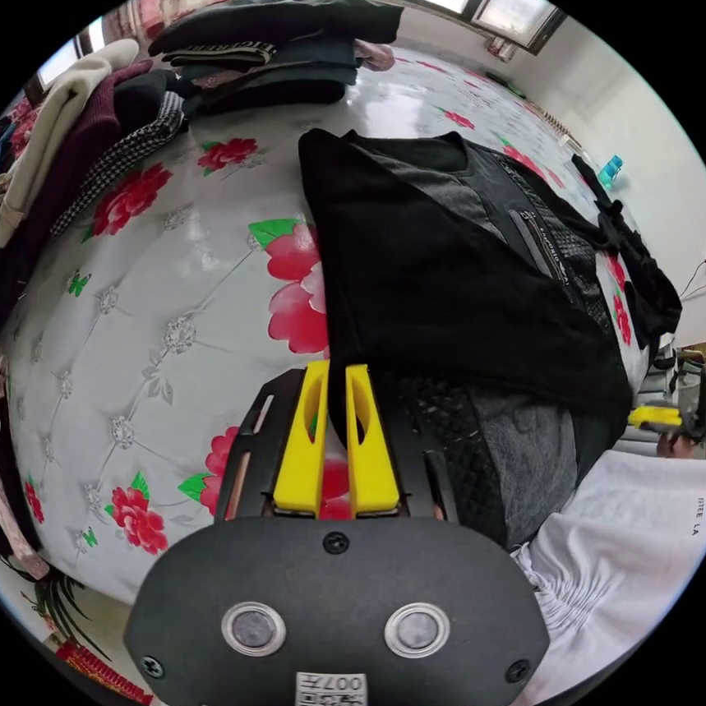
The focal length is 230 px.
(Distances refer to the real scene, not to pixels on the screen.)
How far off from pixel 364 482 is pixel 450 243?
0.611ft

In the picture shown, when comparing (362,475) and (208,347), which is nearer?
(362,475)

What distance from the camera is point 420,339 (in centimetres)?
15.1

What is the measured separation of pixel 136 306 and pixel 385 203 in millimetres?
233

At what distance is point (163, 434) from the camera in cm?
13.3

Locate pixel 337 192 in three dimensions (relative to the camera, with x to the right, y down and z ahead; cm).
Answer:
(-1.1, -13.4, 16.7)

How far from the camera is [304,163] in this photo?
170 millimetres

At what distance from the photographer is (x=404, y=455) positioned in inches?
2.84

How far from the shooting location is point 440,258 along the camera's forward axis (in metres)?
0.17

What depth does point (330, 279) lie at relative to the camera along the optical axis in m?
0.16

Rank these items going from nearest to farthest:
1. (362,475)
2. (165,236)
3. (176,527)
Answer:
(362,475) → (176,527) → (165,236)

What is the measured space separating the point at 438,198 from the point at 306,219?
12.9 cm

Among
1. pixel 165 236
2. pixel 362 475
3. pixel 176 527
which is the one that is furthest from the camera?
pixel 165 236

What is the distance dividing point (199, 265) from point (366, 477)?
7.75 inches

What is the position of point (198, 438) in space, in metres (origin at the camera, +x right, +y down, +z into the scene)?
(-0.113, 0.062, 0.138)

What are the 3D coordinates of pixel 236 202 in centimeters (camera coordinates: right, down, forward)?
(-10.8, -14.4, 17.5)

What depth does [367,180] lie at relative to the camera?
6.77 inches

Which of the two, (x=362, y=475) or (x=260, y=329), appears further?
(x=260, y=329)

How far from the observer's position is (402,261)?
0.518 feet

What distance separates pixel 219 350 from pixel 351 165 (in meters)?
0.20

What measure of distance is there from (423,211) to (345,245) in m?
0.08

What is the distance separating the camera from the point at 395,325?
150 millimetres

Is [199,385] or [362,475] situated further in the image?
[199,385]
